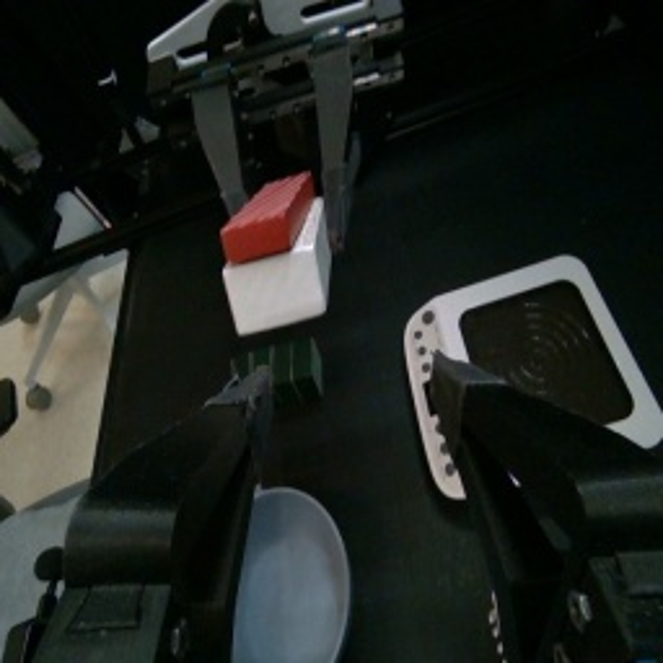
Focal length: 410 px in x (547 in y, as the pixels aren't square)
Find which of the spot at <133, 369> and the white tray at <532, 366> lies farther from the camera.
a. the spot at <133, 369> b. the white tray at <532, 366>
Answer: a. the spot at <133, 369>
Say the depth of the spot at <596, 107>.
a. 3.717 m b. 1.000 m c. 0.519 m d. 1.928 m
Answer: c. 0.519 m
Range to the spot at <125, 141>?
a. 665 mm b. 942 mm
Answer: a. 665 mm
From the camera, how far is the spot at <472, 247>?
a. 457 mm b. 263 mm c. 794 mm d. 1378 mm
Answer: a. 457 mm
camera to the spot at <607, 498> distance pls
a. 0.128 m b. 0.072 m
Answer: b. 0.072 m
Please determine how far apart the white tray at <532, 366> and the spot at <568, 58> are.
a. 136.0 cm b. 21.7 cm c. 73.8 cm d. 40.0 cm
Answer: d. 40.0 cm
